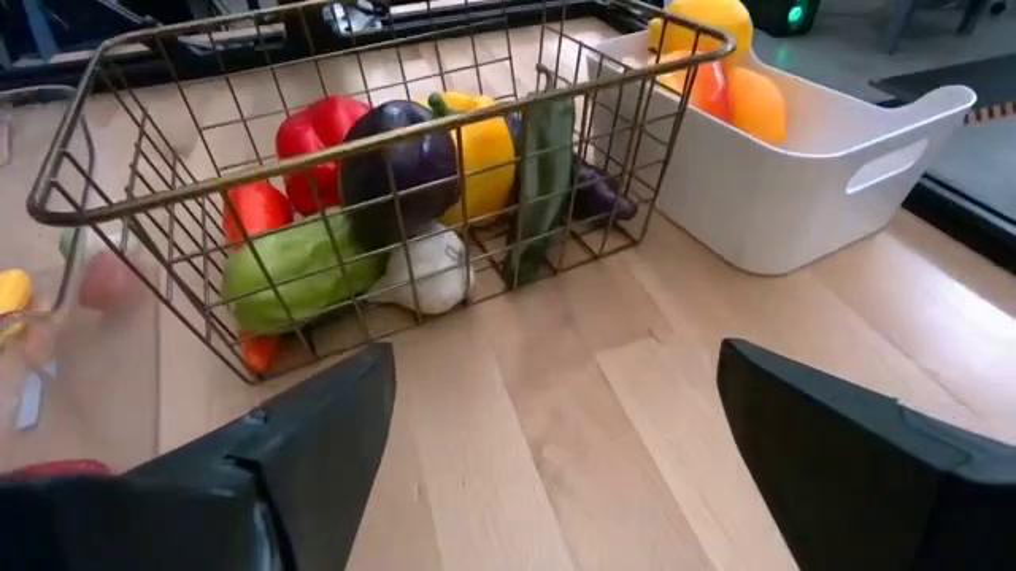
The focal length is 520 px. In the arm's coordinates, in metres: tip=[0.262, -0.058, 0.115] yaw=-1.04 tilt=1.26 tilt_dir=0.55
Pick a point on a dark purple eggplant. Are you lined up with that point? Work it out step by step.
Dark purple eggplant: pixel (421, 156)
Where the gripper would land if it went straight down: below the picture
Gap right in the picture ~ -0.049 m
Gap up in the picture ~ 0.145 m
Picture right, in the arm's axes = (cos(yaw), sin(yaw)) = (cos(-1.04), sin(-1.04)) = (0.506, -0.862)
Picture up, in the arm's axes = (-sin(yaw), cos(yaw)) = (0.862, 0.506)
Move = gap right * picture right + gap up * picture up = -0.049 * (0.506, -0.862) + 0.145 * (0.862, 0.506) = (0.100, 0.116) m
New position = tip + move = (0.262, -0.058) + (0.100, 0.116) = (0.362, 0.058) m
Length of the move = sqrt(0.100**2 + 0.116**2) = 0.153 m
Lined up (within 0.02 m)? 0.153 >= 0.02, so no
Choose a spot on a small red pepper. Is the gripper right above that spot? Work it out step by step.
Small red pepper: pixel (315, 127)
Where the gripper would land if it went straight down: below the picture
Gap right in the picture ~ -0.131 m
Gap up in the picture ~ 0.236 m
Picture right, in the arm's axes = (cos(yaw), sin(yaw)) = (cos(-1.04), sin(-1.04)) = (0.506, -0.862)
Picture up, in the arm's axes = (-sin(yaw), cos(yaw)) = (0.862, 0.506)
Move = gap right * picture right + gap up * picture up = -0.131 * (0.506, -0.862) + 0.236 * (0.862, 0.506) = (0.137, 0.232) m
New position = tip + move = (0.262, -0.058) + (0.137, 0.232) = (0.399, 0.174) m
Length of the move = sqrt(0.137**2 + 0.232**2) = 0.269 m
Lined up (within 0.02 m)? 0.269 >= 0.02, so no
